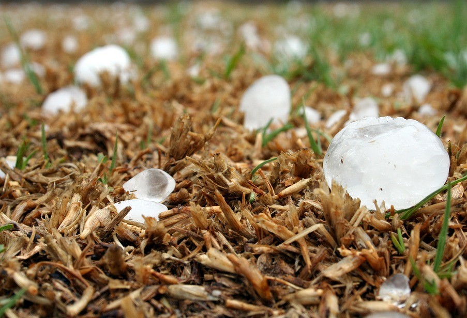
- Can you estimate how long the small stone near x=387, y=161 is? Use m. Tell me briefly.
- My estimate is 0.04 m.
